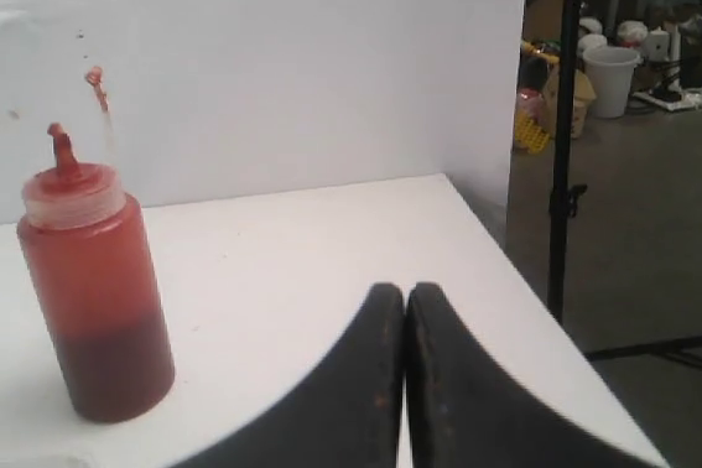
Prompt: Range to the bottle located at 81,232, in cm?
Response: 36.9 cm.

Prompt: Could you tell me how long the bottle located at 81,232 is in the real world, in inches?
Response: 8.1 in.

